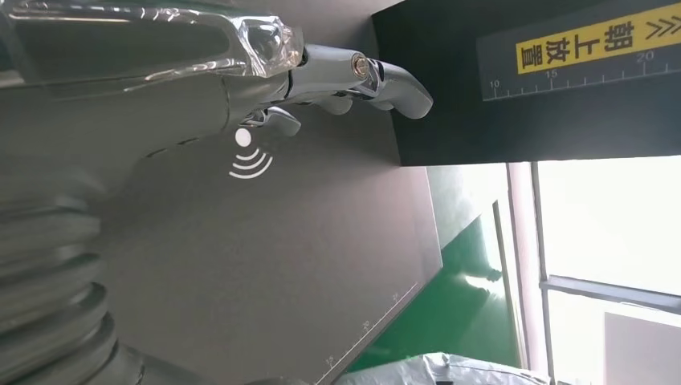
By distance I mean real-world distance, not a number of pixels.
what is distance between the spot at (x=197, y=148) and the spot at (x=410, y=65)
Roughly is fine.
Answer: They're about 21 centimetres apart.
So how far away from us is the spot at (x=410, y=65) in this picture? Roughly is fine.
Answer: Depth: 31 centimetres.
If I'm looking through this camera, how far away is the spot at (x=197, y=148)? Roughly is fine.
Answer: I'd estimate 20 centimetres.
